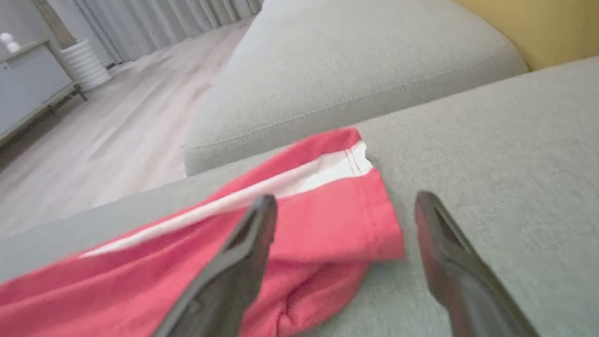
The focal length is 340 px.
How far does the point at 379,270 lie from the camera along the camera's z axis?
0.203 m

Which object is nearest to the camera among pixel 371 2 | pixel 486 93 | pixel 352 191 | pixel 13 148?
pixel 352 191

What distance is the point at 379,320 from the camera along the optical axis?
17.9 cm

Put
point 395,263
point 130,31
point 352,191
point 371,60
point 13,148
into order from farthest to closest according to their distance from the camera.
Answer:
point 130,31 > point 13,148 > point 371,60 > point 352,191 > point 395,263

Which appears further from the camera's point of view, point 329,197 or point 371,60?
point 371,60

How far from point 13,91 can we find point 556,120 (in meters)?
2.808

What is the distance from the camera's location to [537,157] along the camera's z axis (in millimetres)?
230

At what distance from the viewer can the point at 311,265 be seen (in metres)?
0.190

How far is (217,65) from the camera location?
7.567ft

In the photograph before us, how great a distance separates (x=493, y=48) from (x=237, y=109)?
0.401 metres

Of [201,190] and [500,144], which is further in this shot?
[201,190]

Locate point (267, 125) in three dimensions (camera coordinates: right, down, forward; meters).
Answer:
(-0.047, -0.065, 0.530)

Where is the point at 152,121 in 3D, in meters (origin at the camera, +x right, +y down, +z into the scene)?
(-0.733, -0.235, 1.838)

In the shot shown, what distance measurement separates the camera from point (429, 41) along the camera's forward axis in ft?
1.712

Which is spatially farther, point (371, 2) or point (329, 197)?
point (371, 2)

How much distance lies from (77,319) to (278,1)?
3.946 feet

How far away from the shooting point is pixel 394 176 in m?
0.267

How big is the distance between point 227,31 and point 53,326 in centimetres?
319.9

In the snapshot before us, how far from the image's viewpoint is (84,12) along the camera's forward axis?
3429 mm

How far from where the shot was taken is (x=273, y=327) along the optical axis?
0.583 ft

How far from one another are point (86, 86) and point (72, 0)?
3.345 feet

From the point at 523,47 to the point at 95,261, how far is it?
23.24 inches

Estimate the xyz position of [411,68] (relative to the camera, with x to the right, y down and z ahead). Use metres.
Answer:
(0.163, -0.146, 0.490)
